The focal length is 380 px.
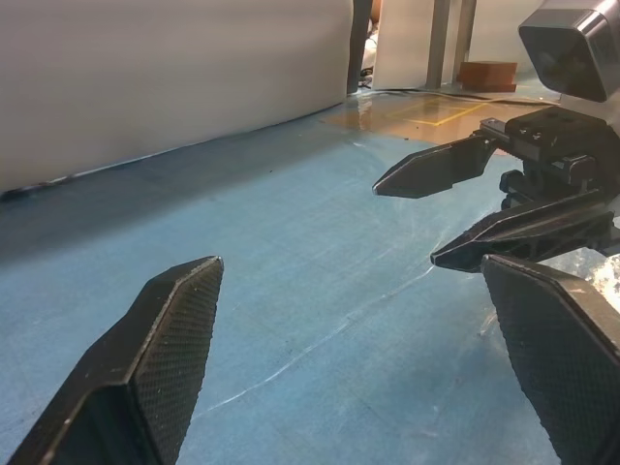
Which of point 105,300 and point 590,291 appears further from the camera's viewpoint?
point 105,300

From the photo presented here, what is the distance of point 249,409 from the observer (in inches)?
7.65

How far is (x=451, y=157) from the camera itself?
0.707ft

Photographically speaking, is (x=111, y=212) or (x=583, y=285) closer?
(x=583, y=285)

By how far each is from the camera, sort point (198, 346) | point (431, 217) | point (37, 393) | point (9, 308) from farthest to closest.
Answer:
point (431, 217), point (9, 308), point (37, 393), point (198, 346)

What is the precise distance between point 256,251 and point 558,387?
0.28 metres

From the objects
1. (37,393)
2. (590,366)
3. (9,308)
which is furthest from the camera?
(9,308)

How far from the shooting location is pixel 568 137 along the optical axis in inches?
6.82

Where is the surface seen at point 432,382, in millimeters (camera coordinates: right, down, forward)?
(64, 78, 203)

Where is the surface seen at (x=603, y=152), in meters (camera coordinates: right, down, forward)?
(0.129, -0.037, 0.168)

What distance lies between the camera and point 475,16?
915 millimetres

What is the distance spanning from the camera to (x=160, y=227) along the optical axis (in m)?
0.39

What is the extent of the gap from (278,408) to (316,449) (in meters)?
0.03

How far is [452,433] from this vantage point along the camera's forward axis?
6.97 inches

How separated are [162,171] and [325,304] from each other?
383 millimetres

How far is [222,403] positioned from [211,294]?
0.415 ft

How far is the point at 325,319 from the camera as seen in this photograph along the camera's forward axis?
251mm

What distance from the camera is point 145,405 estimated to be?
0.06 meters

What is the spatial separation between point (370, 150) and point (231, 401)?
45.6 cm

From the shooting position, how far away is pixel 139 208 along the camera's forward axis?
431 mm

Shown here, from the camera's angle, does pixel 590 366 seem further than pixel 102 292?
No

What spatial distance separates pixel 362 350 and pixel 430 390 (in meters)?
0.04

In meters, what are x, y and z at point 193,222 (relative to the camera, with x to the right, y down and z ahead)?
(-0.123, -0.014, 0.392)
